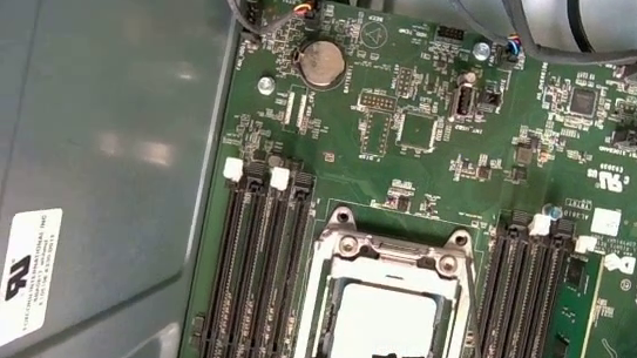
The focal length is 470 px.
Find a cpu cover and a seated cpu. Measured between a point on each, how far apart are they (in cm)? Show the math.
Cpu cover: at (390, 255), depth ~ 21.1 cm
Seated cpu: at (383, 319), depth ~ 20.8 cm
Gap in the image plane ~ 2.9 cm
Depth gap = 21.1 - 20.8 = 0.3 cm
Distance = sqrt(gap in the image plane**2 + depth gap**2) = sqrt(2.9**2 + 0.3**2) = 2.9 cm
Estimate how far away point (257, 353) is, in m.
0.213
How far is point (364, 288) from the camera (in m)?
0.208
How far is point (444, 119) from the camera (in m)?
0.216
